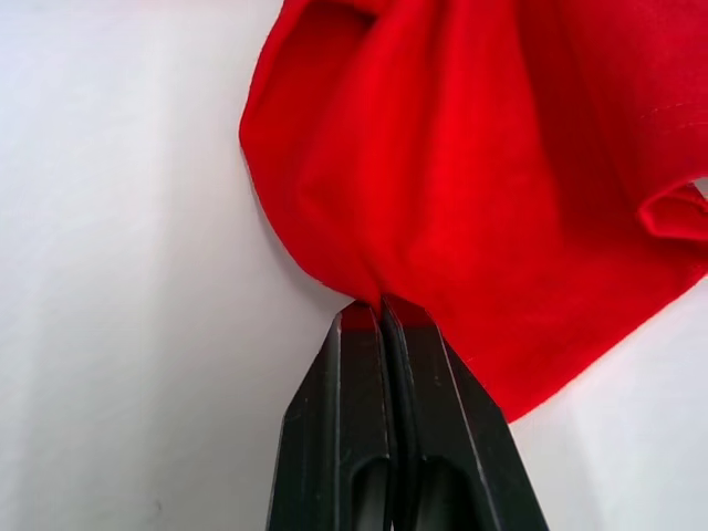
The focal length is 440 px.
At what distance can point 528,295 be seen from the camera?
110 mm

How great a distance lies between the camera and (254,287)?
110 millimetres

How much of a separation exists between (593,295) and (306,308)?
0.073 m

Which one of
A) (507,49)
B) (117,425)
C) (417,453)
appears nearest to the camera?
(417,453)

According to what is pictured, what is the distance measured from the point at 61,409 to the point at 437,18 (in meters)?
0.148

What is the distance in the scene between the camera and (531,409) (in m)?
0.100

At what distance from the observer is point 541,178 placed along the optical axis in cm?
12.6

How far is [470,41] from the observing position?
0.133m

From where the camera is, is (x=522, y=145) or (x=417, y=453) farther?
(x=522, y=145)

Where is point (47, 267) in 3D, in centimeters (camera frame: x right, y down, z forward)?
(-8.2, 0.1, 11.5)

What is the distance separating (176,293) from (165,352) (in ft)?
0.049

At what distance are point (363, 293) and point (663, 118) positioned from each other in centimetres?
8.6

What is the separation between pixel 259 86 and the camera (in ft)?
0.395

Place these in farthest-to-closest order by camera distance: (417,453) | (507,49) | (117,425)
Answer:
1. (507,49)
2. (117,425)
3. (417,453)

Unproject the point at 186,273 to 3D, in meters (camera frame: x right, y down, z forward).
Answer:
(-0.044, 0.003, 0.112)

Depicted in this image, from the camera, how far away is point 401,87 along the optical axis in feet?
0.404

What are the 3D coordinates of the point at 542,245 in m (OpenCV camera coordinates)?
(0.051, -0.005, 0.118)

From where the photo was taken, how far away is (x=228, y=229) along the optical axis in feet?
0.384

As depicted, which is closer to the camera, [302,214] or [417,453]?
[417,453]

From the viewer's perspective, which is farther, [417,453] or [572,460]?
[572,460]

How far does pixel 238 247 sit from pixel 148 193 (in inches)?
1.31

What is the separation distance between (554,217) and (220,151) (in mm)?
98

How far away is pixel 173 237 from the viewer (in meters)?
0.117
